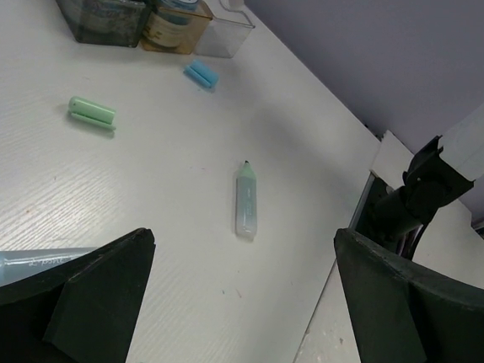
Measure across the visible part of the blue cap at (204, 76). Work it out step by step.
True span ≈ 4.1 cm
Edge pixels: (189, 65), (215, 84)
Span in the image = √((215 - 189)² + (84 - 65)²) = 32 px
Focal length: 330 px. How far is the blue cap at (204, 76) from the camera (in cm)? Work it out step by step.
Depth = focal length · true span / span in the image = 330 · 4.1 / 32 = 42.3 cm
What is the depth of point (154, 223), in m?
0.307
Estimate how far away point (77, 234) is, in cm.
26.4
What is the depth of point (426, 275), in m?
0.089
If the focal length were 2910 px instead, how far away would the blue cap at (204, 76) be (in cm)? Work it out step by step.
Depth = focal length · true span / span in the image = 2910 · 4.1 / 32 = 372.8 cm
